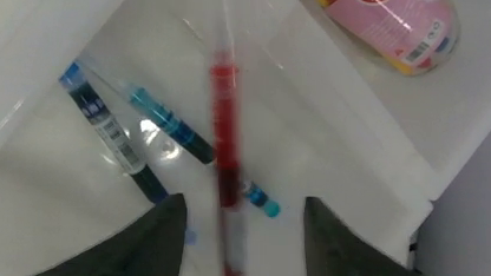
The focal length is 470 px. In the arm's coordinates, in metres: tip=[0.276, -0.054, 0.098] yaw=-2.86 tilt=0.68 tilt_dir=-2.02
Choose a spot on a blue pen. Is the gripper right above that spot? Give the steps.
Blue pen: pixel (136, 94)
Spot straight below the gripper: (171, 135)
Gap right in the picture ~ -0.012 m
Gap up in the picture ~ 0.019 m
Picture right, in the arm's axes = (cos(yaw), sin(yaw)) = (cos(-2.86), sin(-2.86)) = (-0.961, -0.278)
Picture up, in the arm's axes = (-sin(yaw), cos(yaw)) = (0.278, -0.961)
Move = gap right * picture right + gap up * picture up = -0.012 * (-0.961, -0.278) + 0.019 * (0.278, -0.961) = (0.017, -0.015) m
Target = tip + move = (0.276, -0.054) + (0.017, -0.015) = (0.293, -0.069) m
Length of the move = sqrt(0.017**2 + (-0.015)**2) = 0.023 m
Lined up (within 0.02 m)? 0.023 >= 0.02, so no
